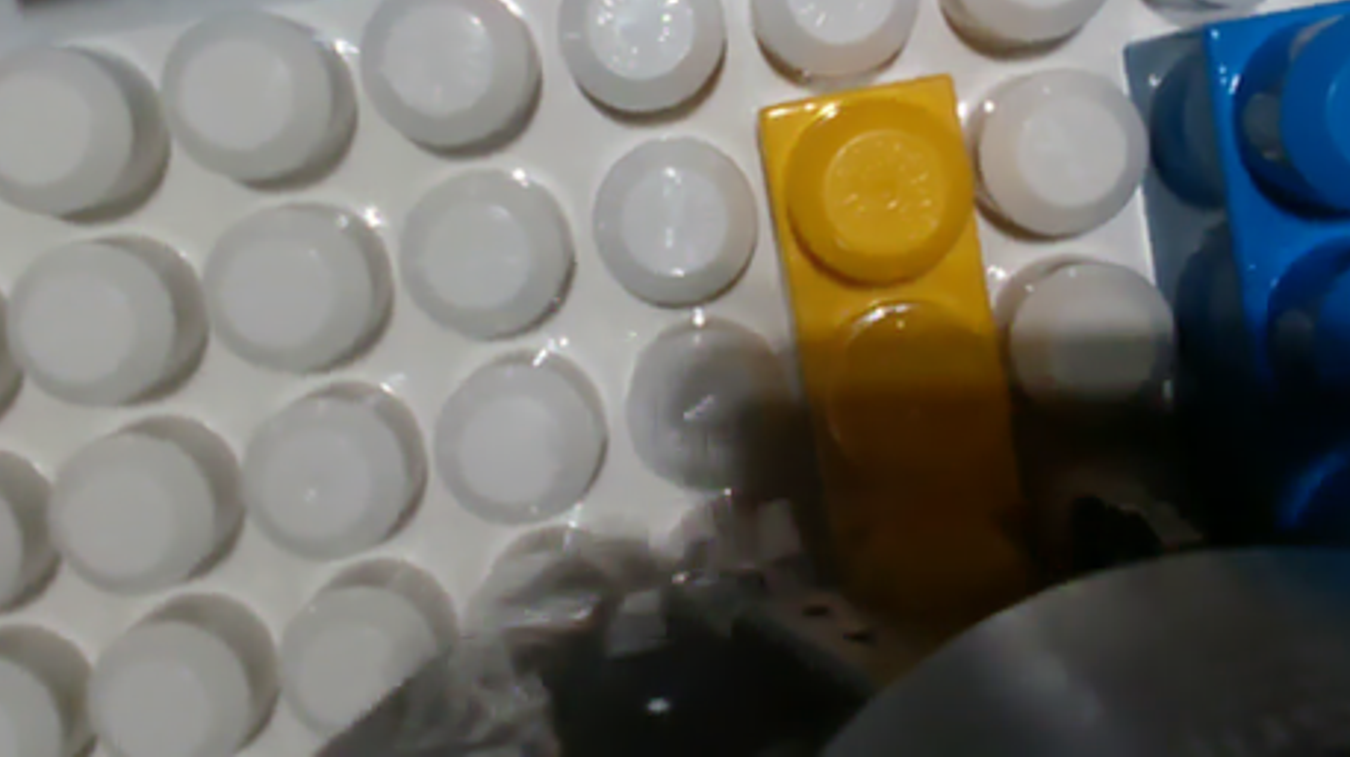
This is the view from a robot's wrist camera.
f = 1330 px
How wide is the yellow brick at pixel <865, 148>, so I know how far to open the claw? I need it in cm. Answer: About 3.1 cm.
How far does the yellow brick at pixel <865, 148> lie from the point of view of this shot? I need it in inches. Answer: 8.1 in or so.
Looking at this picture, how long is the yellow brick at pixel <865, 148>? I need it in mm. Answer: It comes to about 85 mm.
